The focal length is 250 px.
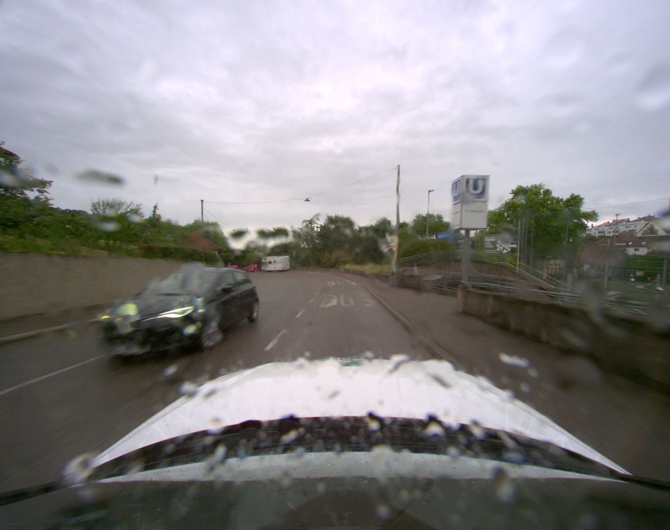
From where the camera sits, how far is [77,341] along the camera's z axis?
531cm

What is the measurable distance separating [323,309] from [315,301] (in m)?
2.16

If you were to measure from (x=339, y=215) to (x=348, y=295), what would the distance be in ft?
120

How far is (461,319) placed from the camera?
6.50m

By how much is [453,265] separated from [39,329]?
71.6ft

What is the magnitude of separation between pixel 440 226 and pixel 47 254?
65.4 meters

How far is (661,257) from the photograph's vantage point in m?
15.5

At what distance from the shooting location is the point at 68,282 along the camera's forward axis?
8.24m

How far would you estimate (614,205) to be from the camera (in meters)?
17.5

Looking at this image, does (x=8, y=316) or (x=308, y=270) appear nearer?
(x=8, y=316)

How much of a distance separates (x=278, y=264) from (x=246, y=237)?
14.1 metres

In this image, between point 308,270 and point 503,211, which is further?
point 503,211

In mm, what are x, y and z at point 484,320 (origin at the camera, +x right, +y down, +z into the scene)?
(3589, 1385, 6205)

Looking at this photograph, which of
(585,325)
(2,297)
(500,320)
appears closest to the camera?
(585,325)

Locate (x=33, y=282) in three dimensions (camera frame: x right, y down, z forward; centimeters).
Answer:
(-889, 56, 727)

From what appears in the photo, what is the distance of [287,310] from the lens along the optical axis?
8.95 meters

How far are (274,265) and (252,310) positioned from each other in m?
41.9

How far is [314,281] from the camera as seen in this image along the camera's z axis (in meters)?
24.3

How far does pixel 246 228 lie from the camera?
5621 cm

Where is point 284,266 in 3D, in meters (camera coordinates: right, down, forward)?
(-10.45, 0.57, 47.55)

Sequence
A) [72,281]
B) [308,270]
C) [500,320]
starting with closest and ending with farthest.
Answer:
[500,320]
[72,281]
[308,270]

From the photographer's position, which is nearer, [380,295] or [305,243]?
[380,295]

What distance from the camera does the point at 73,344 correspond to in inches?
199
